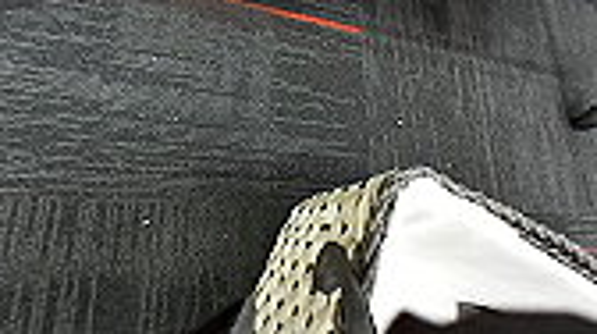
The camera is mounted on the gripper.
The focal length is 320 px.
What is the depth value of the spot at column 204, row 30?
It's 370 mm away.

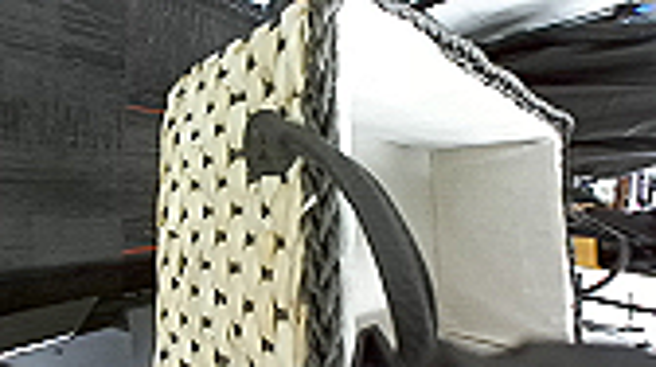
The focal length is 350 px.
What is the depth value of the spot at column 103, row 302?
It's 590 mm away.

